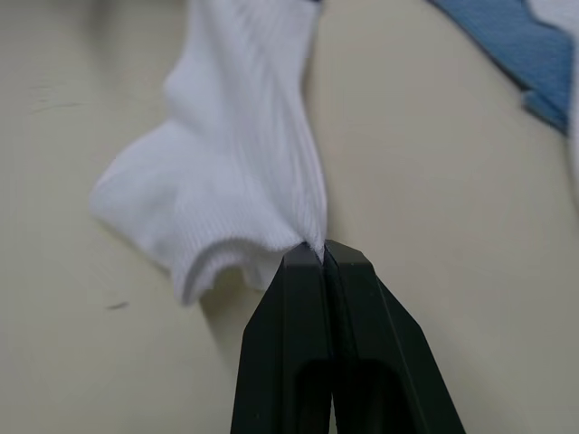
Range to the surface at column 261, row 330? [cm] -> 6.6 centimeters.
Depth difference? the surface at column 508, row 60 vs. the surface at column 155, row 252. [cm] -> 5.6 centimeters.
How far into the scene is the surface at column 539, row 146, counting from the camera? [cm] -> 15.1 centimeters.
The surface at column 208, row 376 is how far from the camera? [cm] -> 10.0 centimeters.
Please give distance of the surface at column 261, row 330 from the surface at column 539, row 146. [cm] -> 15.1 centimeters.
